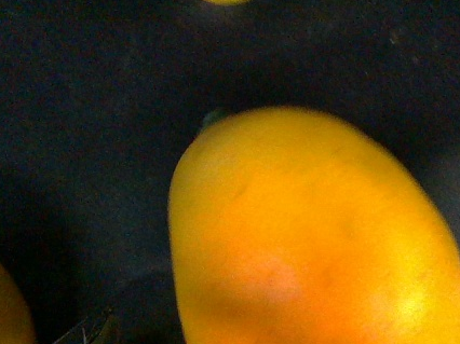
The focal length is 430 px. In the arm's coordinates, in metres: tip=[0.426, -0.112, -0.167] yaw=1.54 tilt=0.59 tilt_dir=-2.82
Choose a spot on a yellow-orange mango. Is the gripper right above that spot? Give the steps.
Yellow-orange mango: at (324, 308)
Spot straight below the gripper: (293, 322)
Gap right in the image: about 0.009 m
Gap up in the image: about 0.007 m
Image right, in the arm's axes = (cos(yaw), sin(yaw)) = (cos(1.54), sin(1.54)) = (0.031, 1.000)
Image up, in the arm's axes = (-sin(yaw), cos(yaw)) = (-1.000, 0.031)
Move = gap right * image right + gap up * image up = 0.009 * (0.031, 1.000) + 0.007 * (-1.000, 0.031) = (-0.007, 0.009) m
Target = tip + move = (0.426, -0.112) + (-0.007, 0.009) = (0.419, -0.103) m
Distance to move = sqrt((-0.007)^2 + 0.009^2) = 0.011 m
Lined up (within 0.02 m)? 0.011 < 0.02, so yes
